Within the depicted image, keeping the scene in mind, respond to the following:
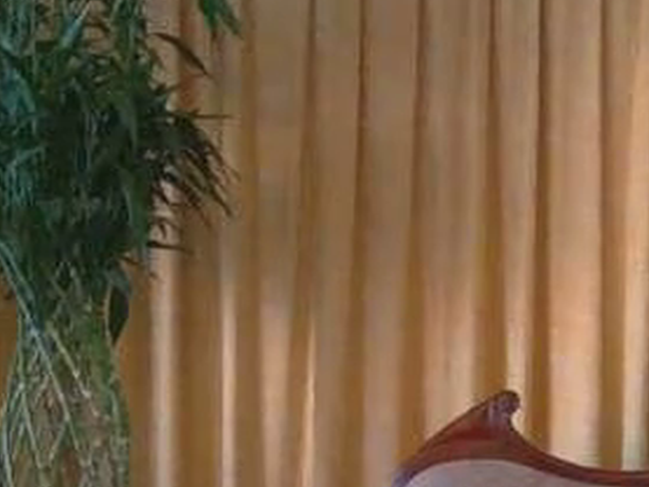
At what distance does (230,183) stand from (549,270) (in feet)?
3.265

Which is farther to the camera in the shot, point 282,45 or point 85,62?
point 282,45

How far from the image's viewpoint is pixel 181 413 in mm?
2857

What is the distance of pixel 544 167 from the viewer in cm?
270.4

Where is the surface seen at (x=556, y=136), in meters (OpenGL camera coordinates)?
(0.685, 0.316, -2.699)

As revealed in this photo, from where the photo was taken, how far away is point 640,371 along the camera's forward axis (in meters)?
2.567

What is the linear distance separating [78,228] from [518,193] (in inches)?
48.60

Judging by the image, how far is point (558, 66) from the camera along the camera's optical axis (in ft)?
8.917

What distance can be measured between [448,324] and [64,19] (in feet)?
4.205

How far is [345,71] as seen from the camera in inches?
112.56

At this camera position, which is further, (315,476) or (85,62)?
(315,476)

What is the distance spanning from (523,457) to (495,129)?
105.4 centimetres

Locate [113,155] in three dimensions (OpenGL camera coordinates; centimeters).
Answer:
(-45.8, 18.9, -218.6)

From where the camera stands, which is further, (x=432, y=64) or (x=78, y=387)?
(x=432, y=64)

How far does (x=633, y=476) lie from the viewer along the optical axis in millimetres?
2066

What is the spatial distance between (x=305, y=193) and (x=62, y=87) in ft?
2.868

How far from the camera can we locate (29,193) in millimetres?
2146

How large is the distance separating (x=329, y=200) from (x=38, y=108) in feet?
3.105

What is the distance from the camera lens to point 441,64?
279.7cm

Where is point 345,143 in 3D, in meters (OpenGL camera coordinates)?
(0.073, 0.294, -2.840)

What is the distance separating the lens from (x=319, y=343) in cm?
280.6
